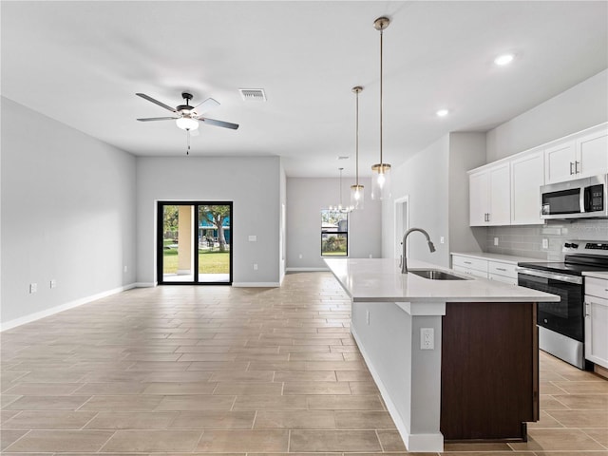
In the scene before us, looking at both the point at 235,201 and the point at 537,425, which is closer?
the point at 537,425

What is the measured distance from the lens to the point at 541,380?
2.78m

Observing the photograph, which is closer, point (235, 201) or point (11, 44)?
point (11, 44)

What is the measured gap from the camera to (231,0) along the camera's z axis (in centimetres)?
234

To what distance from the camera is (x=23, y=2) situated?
2.37m

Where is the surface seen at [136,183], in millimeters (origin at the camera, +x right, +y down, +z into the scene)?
(-3736, -984, 7402)

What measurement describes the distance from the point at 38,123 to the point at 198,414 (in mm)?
4673

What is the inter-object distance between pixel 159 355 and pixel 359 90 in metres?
3.59

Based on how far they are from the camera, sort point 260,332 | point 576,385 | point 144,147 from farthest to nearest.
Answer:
1. point 144,147
2. point 260,332
3. point 576,385

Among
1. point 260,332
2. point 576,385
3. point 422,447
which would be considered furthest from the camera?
point 260,332

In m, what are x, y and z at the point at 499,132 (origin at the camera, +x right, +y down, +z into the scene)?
(2.98, -1.46, 5.07)

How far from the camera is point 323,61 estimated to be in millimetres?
3207

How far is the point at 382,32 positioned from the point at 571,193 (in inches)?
95.2

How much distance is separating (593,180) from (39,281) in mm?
6674

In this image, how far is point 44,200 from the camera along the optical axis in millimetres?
4770

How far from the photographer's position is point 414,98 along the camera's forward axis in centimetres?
411

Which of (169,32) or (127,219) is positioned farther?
(127,219)

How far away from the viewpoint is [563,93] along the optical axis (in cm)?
386

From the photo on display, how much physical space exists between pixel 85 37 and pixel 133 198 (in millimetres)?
4979

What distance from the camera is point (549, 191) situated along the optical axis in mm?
3605

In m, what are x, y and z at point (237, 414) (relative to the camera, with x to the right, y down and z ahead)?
(-0.45, 1.27, 2.27)

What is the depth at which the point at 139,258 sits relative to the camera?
291 inches

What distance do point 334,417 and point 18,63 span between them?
428 cm
